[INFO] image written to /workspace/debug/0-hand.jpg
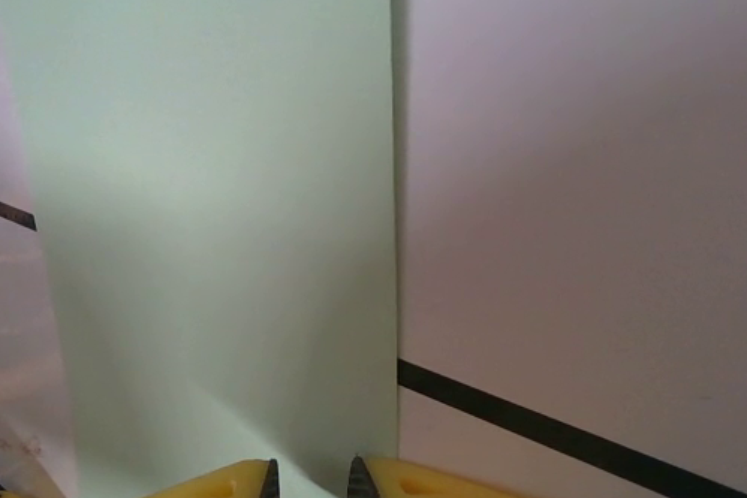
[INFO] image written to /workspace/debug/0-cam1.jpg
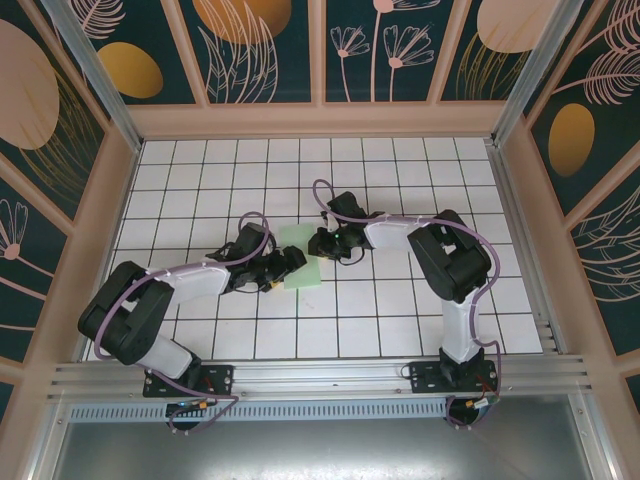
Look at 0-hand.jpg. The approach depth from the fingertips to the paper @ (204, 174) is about 2.8 centimetres.
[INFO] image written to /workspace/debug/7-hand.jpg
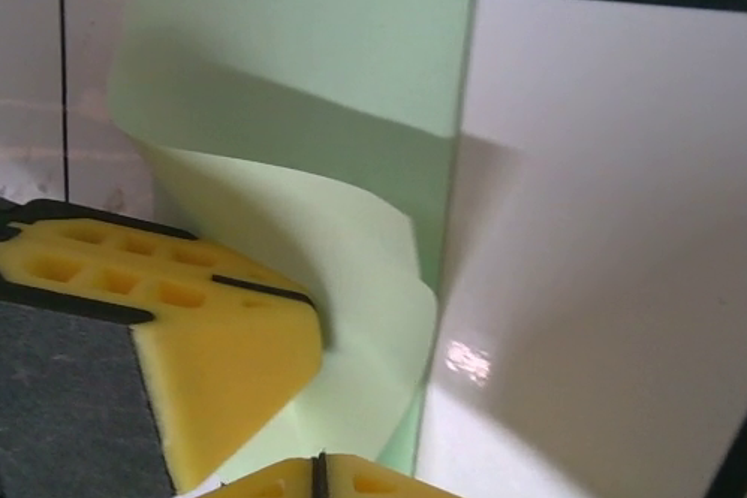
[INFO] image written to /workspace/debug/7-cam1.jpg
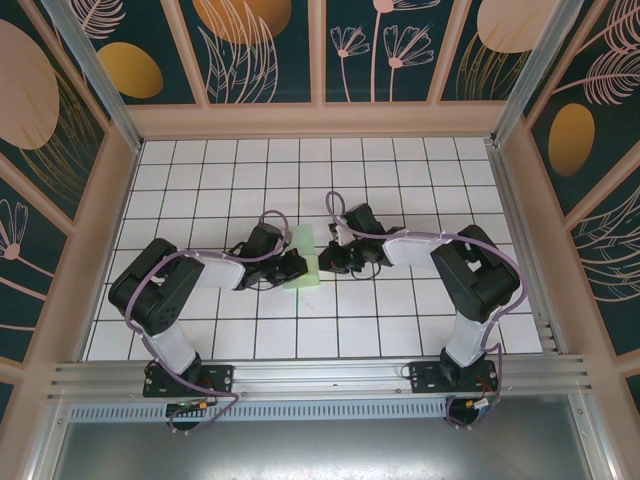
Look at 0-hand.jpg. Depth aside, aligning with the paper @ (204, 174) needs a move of 2.0 centimetres to the left and 4.2 centimetres up.
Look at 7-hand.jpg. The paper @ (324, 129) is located 6.6 centimetres from the end effector's fingertips.
